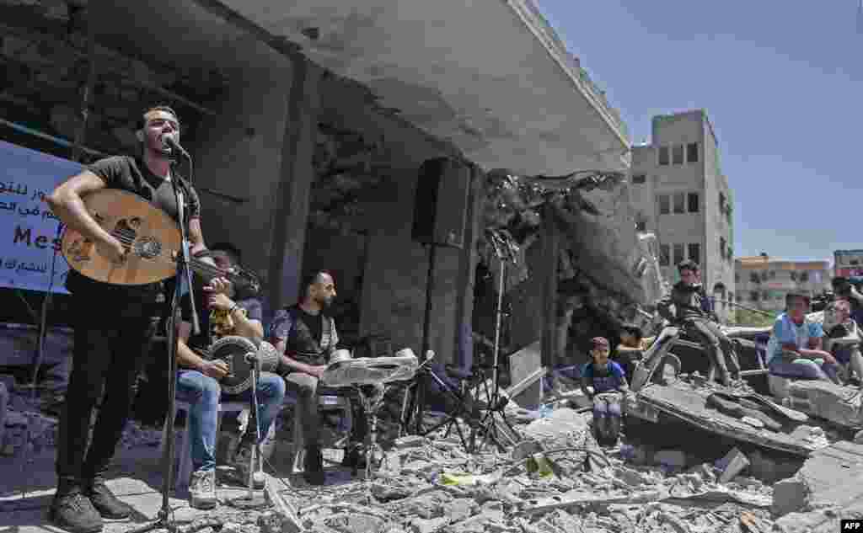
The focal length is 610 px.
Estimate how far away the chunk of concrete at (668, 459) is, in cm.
511.7
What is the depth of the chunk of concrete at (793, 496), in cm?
366.4
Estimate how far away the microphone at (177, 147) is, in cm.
258.2
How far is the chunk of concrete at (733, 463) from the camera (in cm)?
475.4
